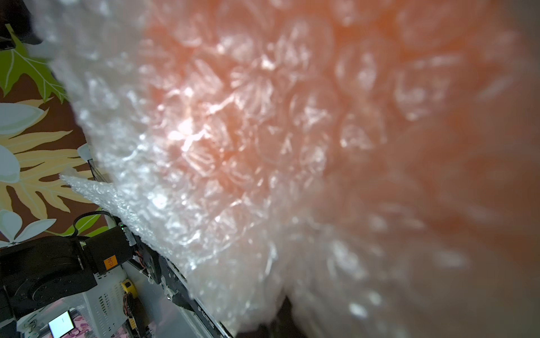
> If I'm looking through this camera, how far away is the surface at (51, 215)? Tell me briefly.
Approximately 48.6 centimeters.
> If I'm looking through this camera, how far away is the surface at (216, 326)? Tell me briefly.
Approximately 21.9 centimeters.
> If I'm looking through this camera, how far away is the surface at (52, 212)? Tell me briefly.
Approximately 48.6 centimeters.
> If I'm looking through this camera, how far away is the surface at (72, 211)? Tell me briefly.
Approximately 51.8 centimeters.
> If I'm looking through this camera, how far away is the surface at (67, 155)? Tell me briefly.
Approximately 48.0 centimeters.
